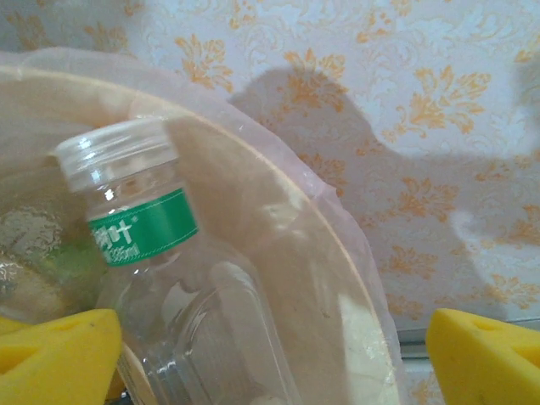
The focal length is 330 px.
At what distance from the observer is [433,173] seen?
27.0 centimetres

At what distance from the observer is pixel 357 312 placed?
0.611ft

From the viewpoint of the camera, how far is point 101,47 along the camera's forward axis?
302mm

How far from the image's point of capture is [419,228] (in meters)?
0.317

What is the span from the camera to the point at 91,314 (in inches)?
3.34

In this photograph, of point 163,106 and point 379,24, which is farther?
point 379,24

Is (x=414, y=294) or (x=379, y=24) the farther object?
(x=414, y=294)

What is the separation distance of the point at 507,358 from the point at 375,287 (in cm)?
12.1

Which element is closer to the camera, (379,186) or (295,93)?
(295,93)

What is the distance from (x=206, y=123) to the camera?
0.489 feet

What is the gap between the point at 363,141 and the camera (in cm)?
27.3

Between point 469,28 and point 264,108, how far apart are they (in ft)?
0.510

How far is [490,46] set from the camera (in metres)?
0.195

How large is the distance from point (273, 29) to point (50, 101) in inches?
6.60

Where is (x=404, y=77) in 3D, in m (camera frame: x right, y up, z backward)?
(0.093, 0.086, -0.226)

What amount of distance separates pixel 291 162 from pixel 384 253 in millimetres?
231

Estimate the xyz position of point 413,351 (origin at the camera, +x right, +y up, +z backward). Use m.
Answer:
(0.185, -0.192, -0.425)
